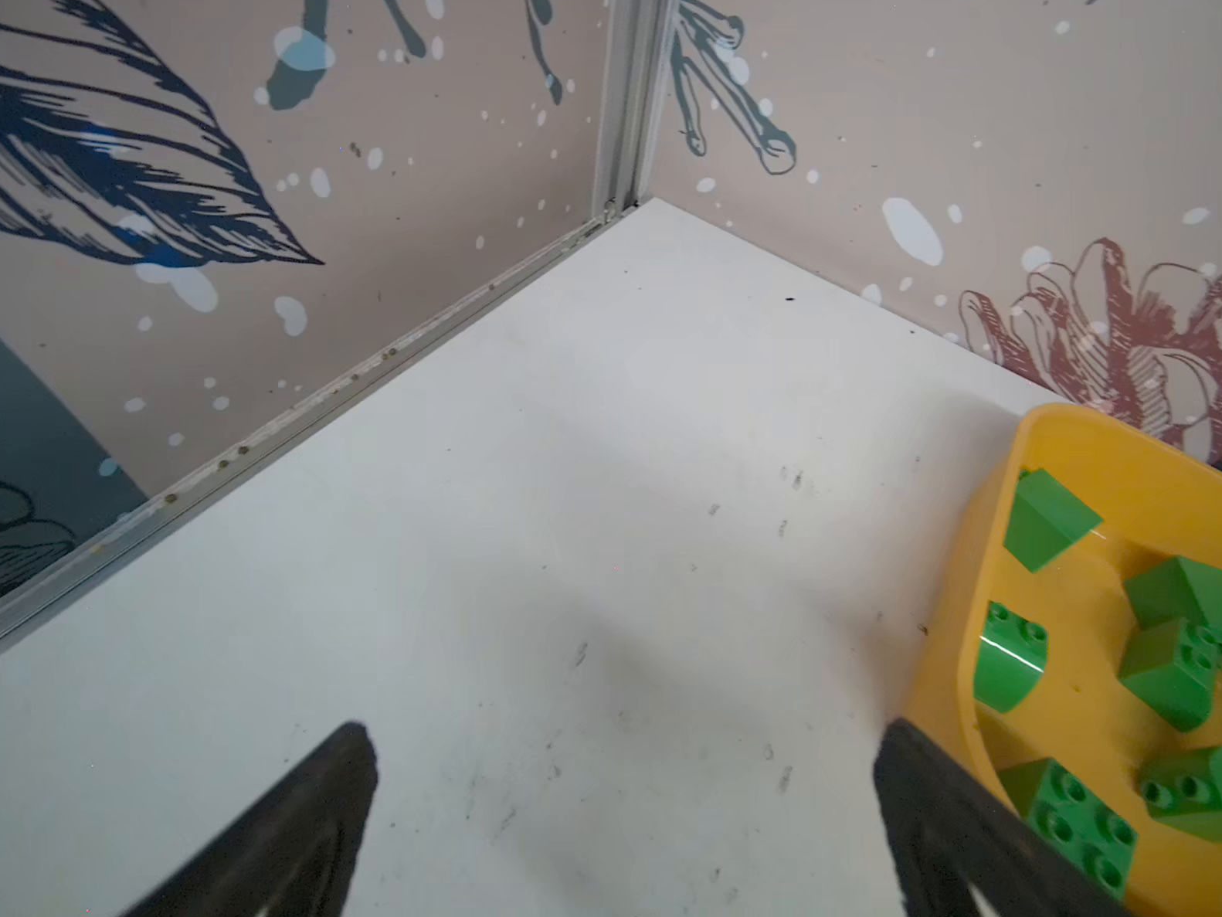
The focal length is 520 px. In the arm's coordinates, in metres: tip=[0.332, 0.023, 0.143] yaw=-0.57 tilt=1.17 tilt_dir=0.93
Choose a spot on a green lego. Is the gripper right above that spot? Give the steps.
Green lego: at (1208, 793)
Where the gripper would land: (559, 834)
Offset right in the image ~ 0.258 m
Offset up in the image ~ 0.010 m
Image right, in the arm's axes = (cos(yaw), sin(yaw)) = (cos(-0.57), sin(-0.57)) = (0.842, -0.540)
Image up, in the arm's axes = (-sin(yaw), cos(yaw)) = (0.540, 0.842)
Move = offset right * image right + offset up * image up = 0.258 * (0.842, -0.540) + 0.010 * (0.540, 0.842) = (0.223, -0.131) m
Target = tip + move = (0.332, 0.023) + (0.223, -0.131) = (0.555, -0.108) m
Length of the move = sqrt(0.223**2 + (-0.131)**2) = 0.259 m
Lined up (within 0.02 m)? 0.259 >= 0.02, so no
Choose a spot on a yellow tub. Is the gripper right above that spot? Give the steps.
Yellow tub: at (1090, 721)
Where the gripper would land: (559, 834)
Offset right in the image ~ 0.251 m
Offset up in the image ~ 0.041 m
Image right, in the arm's axes = (cos(yaw), sin(yaw)) = (cos(-0.57), sin(-0.57)) = (0.842, -0.540)
Image up, in the arm's axes = (-sin(yaw), cos(yaw)) = (0.540, 0.842)
Move = offset right * image right + offset up * image up = 0.251 * (0.842, -0.540) + 0.041 * (0.540, 0.842) = (0.233, -0.101) m
Target = tip + move = (0.332, 0.023) + (0.233, -0.101) = (0.565, -0.078) m
Length of the move = sqrt(0.233**2 + (-0.101)**2) = 0.254 m
Lined up (within 0.02 m)? 0.254 >= 0.02, so no
